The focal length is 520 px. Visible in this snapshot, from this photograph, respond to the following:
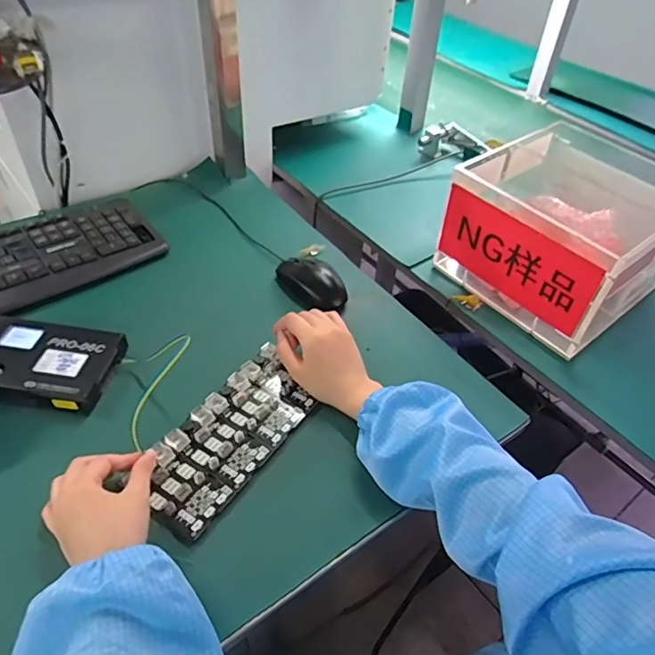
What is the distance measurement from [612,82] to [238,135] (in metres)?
0.945

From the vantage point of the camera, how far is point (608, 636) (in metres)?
0.281

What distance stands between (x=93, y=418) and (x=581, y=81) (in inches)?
51.69

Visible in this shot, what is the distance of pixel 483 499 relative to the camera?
40.3 cm

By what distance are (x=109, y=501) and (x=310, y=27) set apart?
0.798 metres

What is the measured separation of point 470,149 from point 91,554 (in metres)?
0.924

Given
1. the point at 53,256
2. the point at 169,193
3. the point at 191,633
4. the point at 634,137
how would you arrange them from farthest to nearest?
the point at 634,137, the point at 169,193, the point at 53,256, the point at 191,633

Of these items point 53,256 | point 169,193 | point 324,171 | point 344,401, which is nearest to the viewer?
point 344,401

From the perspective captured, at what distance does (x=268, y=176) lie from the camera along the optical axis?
100.8cm

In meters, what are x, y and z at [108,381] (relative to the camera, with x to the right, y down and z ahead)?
(-0.238, 0.060, 0.576)

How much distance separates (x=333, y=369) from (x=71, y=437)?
10.98 inches

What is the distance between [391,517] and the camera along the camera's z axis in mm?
480

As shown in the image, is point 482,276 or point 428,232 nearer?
point 482,276

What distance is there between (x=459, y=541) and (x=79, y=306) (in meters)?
0.520

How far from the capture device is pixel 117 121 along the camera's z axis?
841 millimetres

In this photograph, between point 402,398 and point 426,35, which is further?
point 426,35

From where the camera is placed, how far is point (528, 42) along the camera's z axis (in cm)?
126.5

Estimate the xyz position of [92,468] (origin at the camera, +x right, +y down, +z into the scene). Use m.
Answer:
(-0.199, 0.121, 0.445)

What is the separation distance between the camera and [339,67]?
955 millimetres

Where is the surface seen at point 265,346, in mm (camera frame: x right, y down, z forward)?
(-71, 23, 610)

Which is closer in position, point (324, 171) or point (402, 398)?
point (402, 398)

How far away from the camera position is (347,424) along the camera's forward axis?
54.7 centimetres

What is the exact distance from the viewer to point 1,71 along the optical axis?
1.845ft
